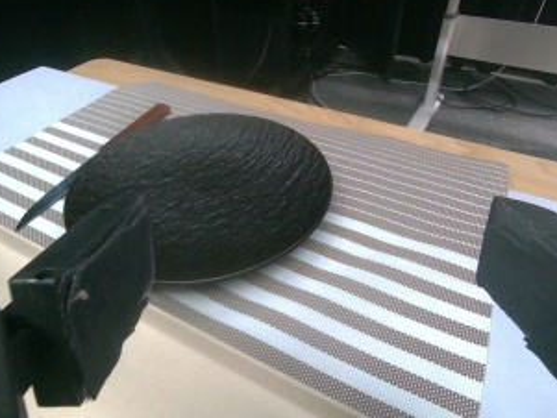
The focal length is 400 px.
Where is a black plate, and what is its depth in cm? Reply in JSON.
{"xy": [208, 187], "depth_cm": 33.7}
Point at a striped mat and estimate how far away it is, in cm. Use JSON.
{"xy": [400, 252], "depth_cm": 29.0}
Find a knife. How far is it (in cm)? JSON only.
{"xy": [145, 121], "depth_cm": 42.5}
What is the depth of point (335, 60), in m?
2.100
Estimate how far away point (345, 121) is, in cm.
47.3
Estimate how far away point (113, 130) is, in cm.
42.8
